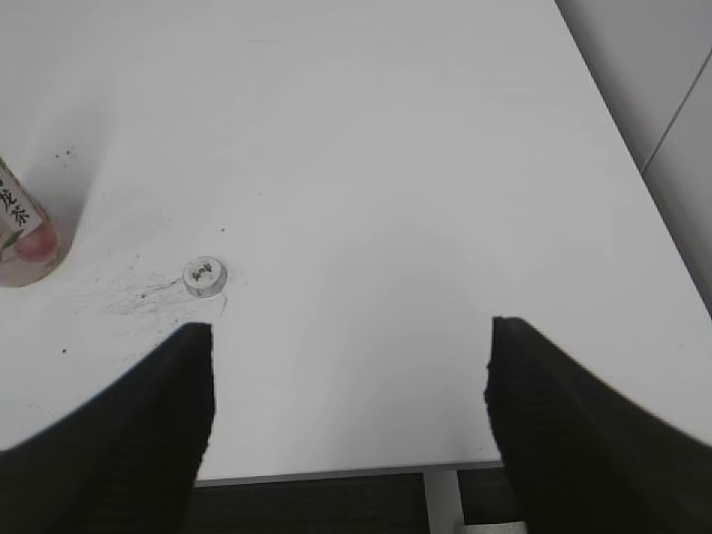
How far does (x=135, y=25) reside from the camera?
602mm

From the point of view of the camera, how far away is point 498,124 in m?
0.502

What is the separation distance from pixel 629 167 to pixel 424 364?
0.258 metres

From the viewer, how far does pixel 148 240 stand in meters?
0.433

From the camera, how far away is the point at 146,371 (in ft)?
0.309

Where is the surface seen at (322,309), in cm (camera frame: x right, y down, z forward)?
(-2.7, 4.6, 39.4)

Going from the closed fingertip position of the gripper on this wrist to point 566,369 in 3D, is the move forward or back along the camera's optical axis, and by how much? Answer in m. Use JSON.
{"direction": "back", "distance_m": 0.027}

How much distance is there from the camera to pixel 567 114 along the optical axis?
0.509 meters

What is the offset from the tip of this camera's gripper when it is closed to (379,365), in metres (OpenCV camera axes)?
(0.015, 0.055, 0.247)

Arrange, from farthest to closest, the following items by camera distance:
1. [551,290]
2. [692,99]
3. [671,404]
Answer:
[692,99]
[551,290]
[671,404]

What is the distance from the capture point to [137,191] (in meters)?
0.462

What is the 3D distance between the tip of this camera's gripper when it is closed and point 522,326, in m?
0.037

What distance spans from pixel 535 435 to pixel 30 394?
1.203ft

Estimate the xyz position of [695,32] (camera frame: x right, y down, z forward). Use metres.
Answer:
(0.262, -0.166, 0.427)

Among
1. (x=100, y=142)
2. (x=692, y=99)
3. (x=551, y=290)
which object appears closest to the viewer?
(x=551, y=290)

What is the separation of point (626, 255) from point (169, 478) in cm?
40.1

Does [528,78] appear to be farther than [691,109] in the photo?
Yes

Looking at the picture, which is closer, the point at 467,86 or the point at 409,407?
the point at 409,407

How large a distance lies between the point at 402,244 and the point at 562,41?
1.022 ft

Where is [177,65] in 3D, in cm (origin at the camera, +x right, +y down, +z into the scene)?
(-18.5, -18.5, 56.0)

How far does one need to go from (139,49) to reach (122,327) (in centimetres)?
33.0

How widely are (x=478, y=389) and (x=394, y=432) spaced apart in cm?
6.2

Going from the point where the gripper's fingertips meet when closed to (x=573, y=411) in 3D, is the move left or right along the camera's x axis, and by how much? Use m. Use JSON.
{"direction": "right", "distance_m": 0.033}

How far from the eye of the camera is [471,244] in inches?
16.74

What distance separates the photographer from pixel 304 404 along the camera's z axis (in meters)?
0.354

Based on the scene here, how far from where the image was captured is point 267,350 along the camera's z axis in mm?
376

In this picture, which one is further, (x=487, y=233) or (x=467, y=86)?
(x=467, y=86)
